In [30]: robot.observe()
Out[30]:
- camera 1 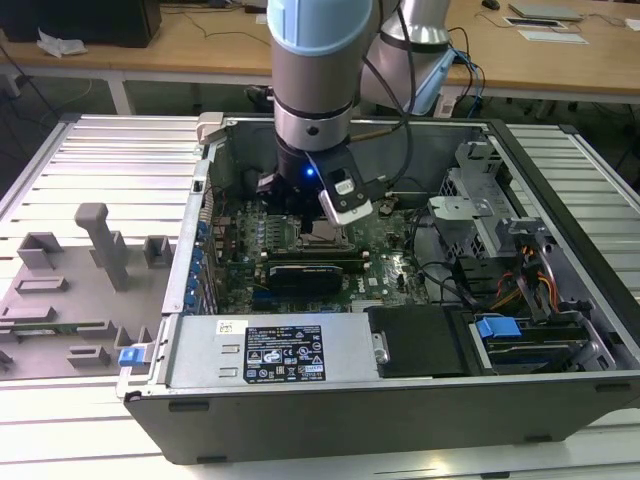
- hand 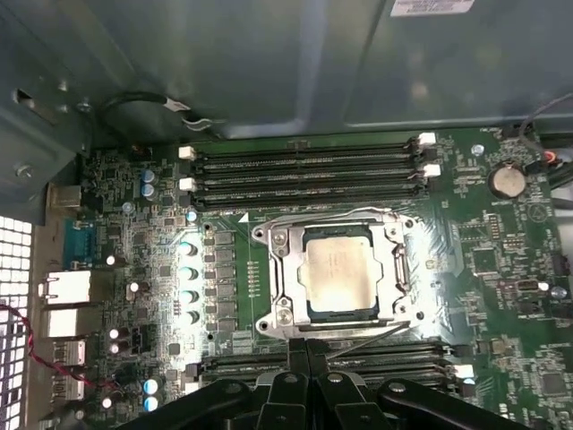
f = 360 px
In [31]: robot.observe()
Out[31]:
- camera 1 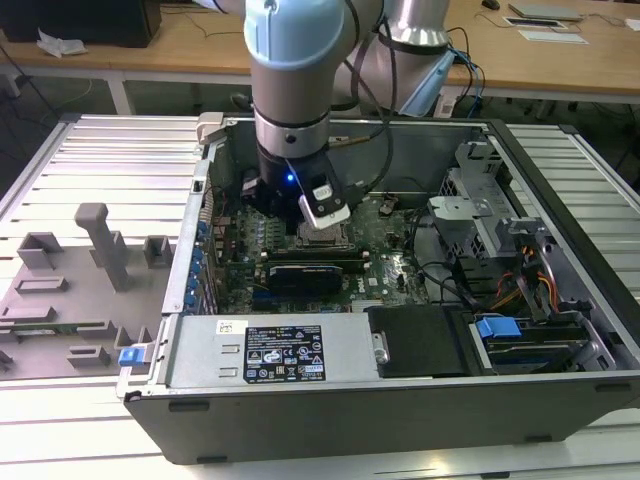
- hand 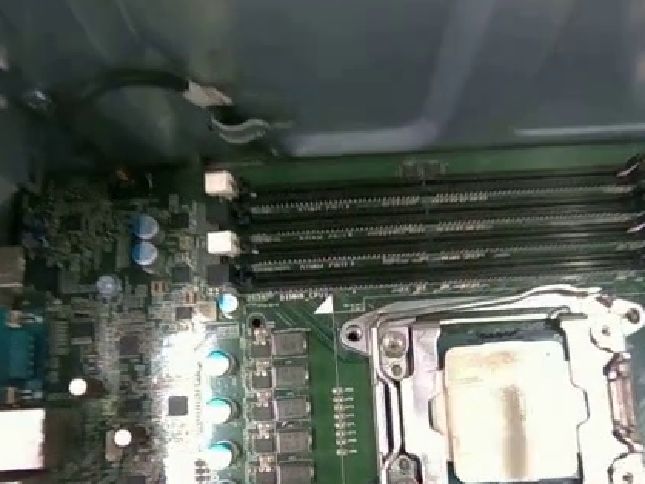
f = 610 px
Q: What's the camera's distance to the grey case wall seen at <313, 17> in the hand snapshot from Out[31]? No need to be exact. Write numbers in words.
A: fifteen centimetres
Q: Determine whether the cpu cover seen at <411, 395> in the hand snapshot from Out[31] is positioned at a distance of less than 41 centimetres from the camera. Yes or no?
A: yes
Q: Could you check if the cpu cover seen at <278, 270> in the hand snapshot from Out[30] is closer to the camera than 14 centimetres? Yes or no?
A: no
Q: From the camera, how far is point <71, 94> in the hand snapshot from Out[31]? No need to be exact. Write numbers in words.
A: sixteen centimetres
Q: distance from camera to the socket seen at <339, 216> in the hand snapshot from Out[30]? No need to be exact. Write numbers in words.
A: twenty-two centimetres
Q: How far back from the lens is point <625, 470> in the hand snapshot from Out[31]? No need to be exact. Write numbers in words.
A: eighteen centimetres
